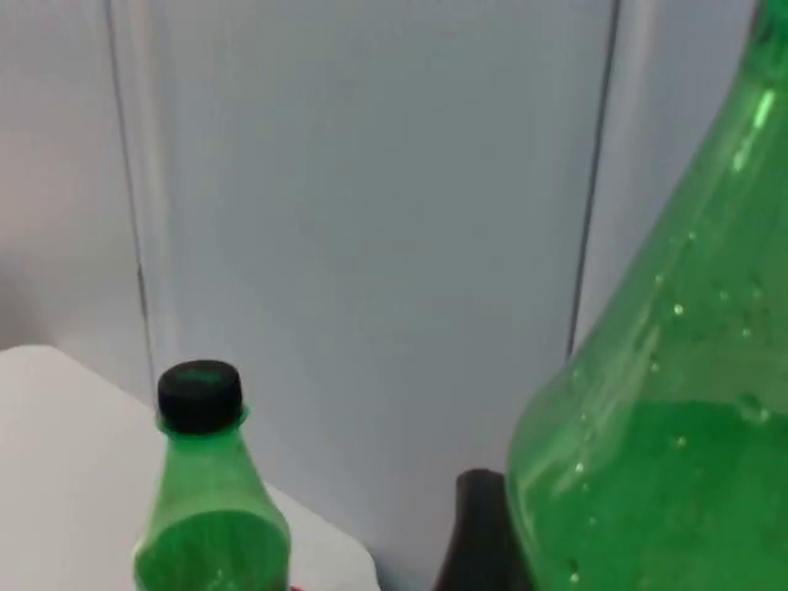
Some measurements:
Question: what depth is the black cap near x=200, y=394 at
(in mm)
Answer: 268

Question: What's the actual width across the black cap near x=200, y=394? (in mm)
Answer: 29

